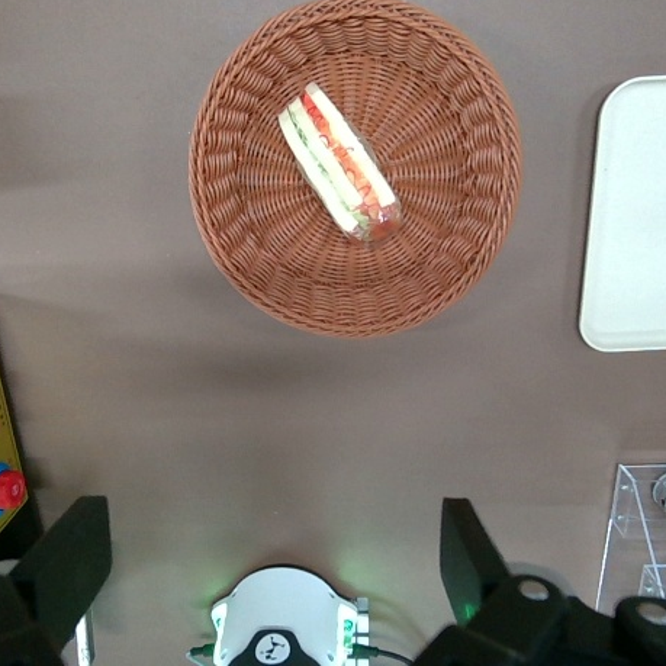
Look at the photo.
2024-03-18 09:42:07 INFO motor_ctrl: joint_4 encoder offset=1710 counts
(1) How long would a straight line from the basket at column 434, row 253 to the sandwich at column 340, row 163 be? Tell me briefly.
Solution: Straight line: 15.4 centimetres.
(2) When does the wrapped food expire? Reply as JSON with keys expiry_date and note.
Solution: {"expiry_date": null, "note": "can't tell the expiry date from the photo"}
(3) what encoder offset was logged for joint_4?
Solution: The logged joint_4 encoder offset was 1710 counts.
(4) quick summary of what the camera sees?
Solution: A top-down view of a grey-brown surface with a wrapped sandwich in a round wicker basket, a white tray at the right, part of a red button on a yellow panel at the left, and dark gripper fingers with a white device at the bottom.
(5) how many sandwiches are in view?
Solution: Just one
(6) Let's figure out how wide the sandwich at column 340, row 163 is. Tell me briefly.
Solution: About 5.2 centimetres.
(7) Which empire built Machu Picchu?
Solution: The Inca Empire
